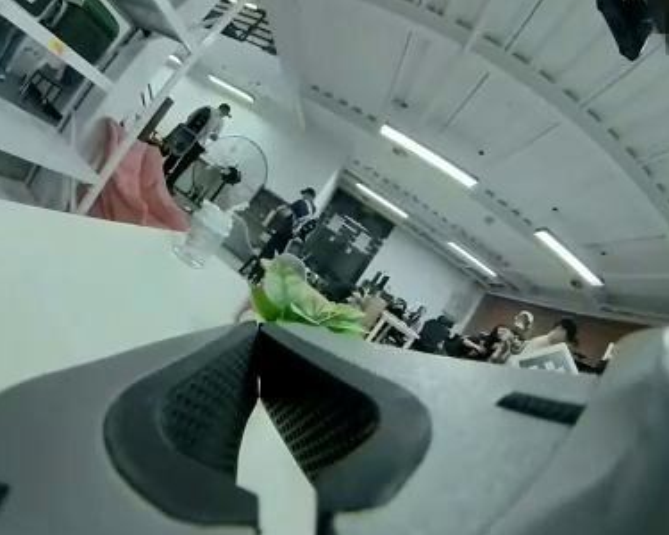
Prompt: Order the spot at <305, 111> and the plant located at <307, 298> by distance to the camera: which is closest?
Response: the plant located at <307, 298>

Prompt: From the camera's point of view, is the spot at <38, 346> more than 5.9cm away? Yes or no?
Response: yes

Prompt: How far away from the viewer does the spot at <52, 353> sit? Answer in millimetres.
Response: 155mm

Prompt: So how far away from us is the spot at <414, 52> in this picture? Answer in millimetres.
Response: 1967mm

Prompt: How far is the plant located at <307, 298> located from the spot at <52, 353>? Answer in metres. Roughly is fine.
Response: 0.29m

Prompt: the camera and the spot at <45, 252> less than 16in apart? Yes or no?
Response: yes

